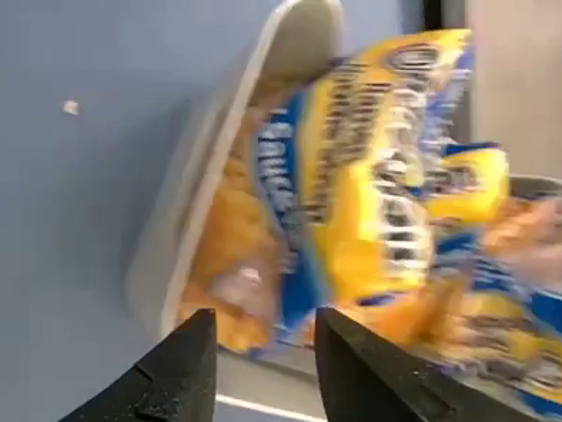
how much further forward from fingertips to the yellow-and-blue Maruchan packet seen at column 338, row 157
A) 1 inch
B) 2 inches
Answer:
B
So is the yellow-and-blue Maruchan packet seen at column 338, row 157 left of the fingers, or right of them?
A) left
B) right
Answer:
B
